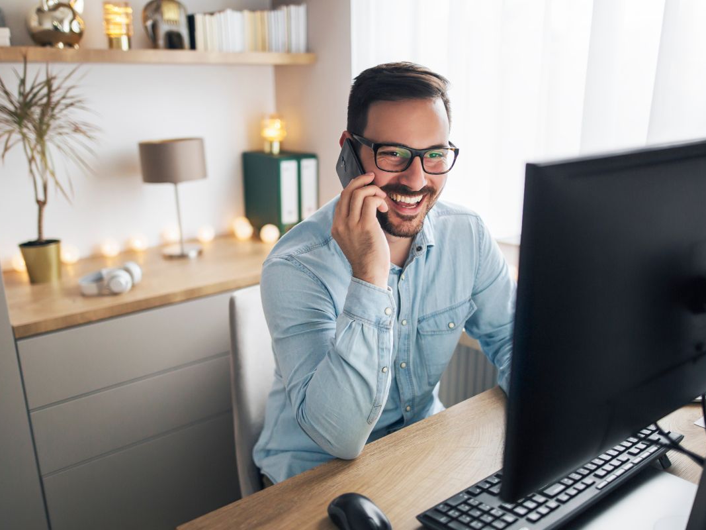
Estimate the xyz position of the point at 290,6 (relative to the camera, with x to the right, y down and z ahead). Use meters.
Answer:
(-0.26, -1.09, 2.50)

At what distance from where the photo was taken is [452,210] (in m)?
1.42

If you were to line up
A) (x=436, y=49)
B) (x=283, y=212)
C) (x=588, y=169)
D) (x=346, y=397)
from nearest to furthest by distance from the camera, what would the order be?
(x=588, y=169) → (x=346, y=397) → (x=436, y=49) → (x=283, y=212)

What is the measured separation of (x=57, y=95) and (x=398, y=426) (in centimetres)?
179

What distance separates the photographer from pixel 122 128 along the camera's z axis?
7.72ft

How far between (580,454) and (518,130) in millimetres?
1462

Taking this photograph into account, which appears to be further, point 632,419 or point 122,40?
point 122,40

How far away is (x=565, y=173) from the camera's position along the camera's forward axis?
500 mm

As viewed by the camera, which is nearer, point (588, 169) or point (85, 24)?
point (588, 169)

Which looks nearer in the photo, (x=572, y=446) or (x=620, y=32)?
(x=572, y=446)

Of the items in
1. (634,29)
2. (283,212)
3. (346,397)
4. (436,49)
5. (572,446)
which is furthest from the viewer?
(283,212)

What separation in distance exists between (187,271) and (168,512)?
2.78 feet

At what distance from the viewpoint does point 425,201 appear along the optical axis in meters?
1.25

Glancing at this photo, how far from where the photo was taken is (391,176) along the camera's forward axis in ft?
3.93

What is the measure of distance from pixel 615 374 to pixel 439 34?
170cm

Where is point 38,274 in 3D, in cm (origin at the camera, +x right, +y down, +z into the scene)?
(-107, 3, 201)

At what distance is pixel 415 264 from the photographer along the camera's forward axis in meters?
1.30

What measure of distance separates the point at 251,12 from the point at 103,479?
185 centimetres

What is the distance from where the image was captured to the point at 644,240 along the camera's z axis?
0.59 metres

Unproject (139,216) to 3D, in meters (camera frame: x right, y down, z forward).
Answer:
(-0.90, -0.20, 2.47)

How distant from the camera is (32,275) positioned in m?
2.01

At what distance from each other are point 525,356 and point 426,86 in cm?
81

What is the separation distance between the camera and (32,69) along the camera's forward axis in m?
2.12
